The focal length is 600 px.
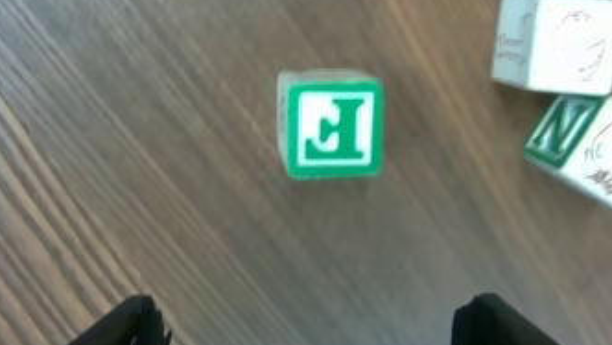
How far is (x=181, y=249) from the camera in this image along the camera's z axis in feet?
0.712

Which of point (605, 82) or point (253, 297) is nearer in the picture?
point (605, 82)

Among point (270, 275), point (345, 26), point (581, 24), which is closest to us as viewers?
point (581, 24)

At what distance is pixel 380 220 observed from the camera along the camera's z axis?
0.732ft

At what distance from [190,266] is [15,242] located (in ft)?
0.197

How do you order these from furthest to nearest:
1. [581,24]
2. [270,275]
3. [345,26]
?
[270,275] > [345,26] > [581,24]

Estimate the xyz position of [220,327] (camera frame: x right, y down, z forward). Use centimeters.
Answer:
(-3.1, 5.6, 22.7)

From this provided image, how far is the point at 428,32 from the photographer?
0.676 feet

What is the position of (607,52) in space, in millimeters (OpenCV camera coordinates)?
(96, -38, 185)

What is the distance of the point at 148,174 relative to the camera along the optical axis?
20.8cm

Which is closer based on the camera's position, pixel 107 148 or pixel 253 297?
pixel 107 148

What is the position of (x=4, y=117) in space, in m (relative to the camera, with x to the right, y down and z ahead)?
(-0.099, -0.018, 0.197)

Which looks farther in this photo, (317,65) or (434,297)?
(434,297)

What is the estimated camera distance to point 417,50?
0.681 ft

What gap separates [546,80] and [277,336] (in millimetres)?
133

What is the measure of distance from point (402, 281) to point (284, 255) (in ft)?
0.153

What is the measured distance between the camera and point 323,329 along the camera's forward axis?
0.763 feet

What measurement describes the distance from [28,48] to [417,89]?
13.1cm

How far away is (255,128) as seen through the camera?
0.208m

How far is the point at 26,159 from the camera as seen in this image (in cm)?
20.2

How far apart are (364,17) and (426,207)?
74 mm

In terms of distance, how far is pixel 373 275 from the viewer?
22.9 centimetres

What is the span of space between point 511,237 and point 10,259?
0.598 feet
